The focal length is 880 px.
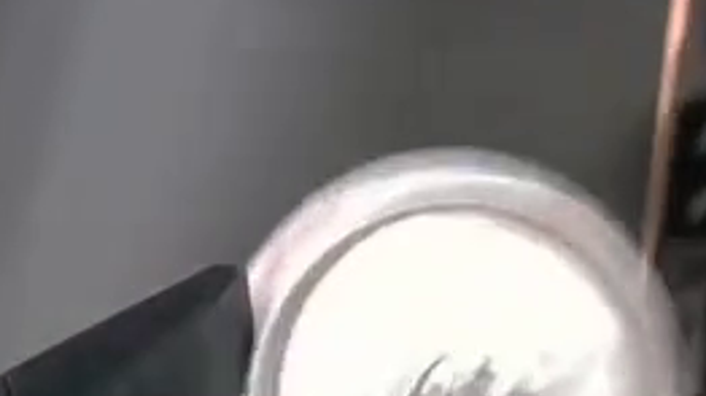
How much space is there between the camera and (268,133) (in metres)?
0.217

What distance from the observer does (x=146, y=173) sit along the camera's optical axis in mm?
215

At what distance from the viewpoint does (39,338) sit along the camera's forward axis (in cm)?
21.1

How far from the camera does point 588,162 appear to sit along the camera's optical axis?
0.723 ft

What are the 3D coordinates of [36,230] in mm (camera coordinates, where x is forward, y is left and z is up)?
(212, 72, -7)

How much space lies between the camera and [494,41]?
8.71 inches

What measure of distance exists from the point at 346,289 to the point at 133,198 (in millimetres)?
130

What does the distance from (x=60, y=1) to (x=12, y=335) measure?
79 millimetres

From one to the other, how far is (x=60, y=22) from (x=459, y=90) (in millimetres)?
97

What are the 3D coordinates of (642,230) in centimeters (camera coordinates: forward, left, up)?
(22.0, -7.5, -0.8)

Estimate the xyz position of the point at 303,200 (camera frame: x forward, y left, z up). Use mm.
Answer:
(216, 11, 0)

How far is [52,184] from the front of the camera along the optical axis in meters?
0.213

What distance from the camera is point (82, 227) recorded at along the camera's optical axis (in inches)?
8.39

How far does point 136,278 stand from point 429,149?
0.250 feet

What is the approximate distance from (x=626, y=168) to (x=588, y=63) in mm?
29

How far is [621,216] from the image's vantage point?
220mm

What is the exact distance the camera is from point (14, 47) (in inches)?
8.46
